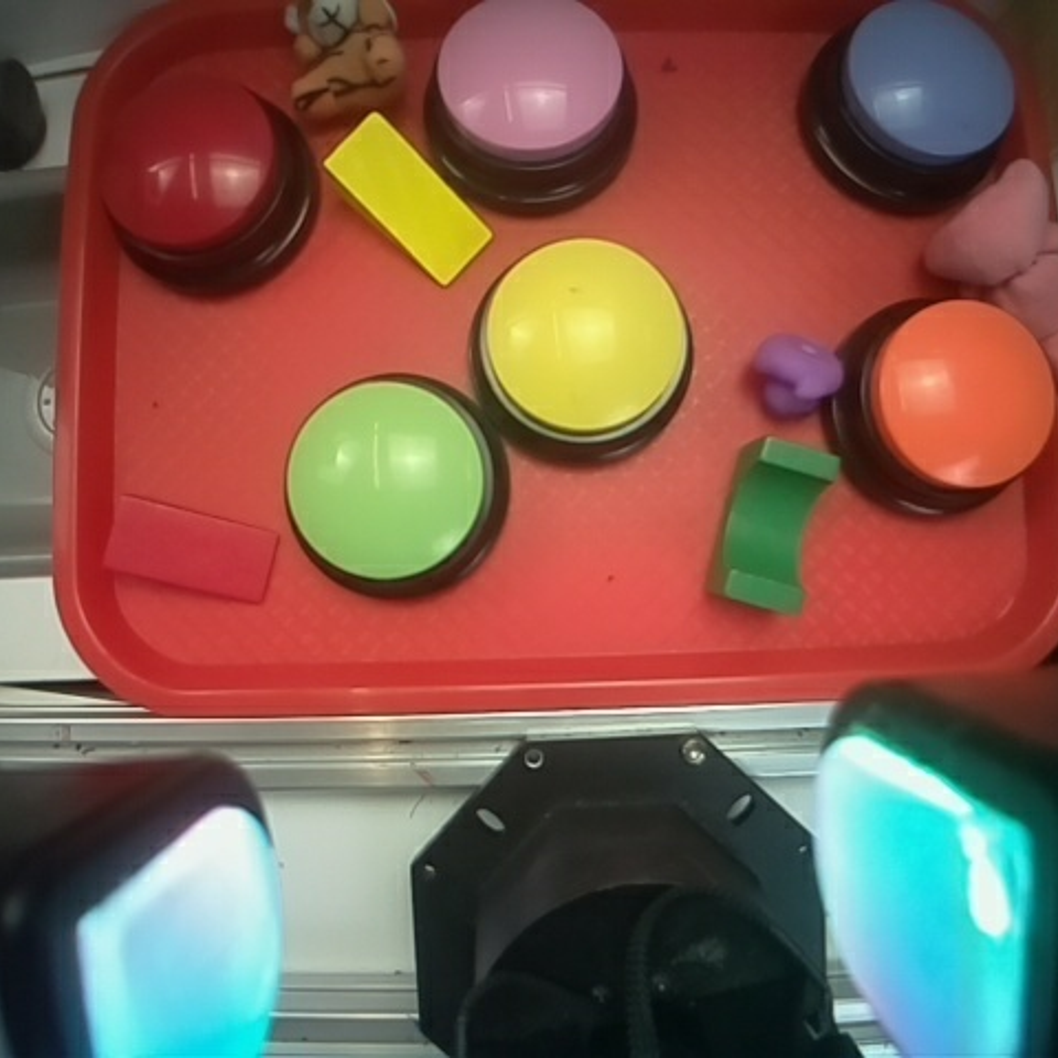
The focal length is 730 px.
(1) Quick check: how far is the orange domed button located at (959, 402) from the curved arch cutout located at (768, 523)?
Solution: 8.1 cm
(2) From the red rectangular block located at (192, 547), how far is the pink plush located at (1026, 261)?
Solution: 33.7 cm
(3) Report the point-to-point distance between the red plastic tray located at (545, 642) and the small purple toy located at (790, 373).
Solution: 13.9 cm
